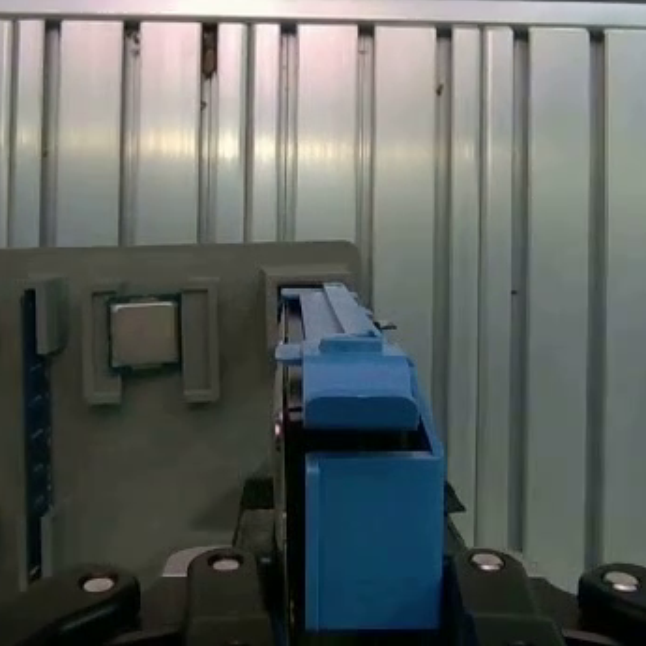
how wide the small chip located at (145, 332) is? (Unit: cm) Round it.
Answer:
3 centimetres
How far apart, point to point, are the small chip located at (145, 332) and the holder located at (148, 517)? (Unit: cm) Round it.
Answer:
9 centimetres
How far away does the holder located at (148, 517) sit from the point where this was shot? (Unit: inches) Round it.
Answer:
14 inches
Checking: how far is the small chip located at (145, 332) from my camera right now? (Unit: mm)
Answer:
356 millimetres
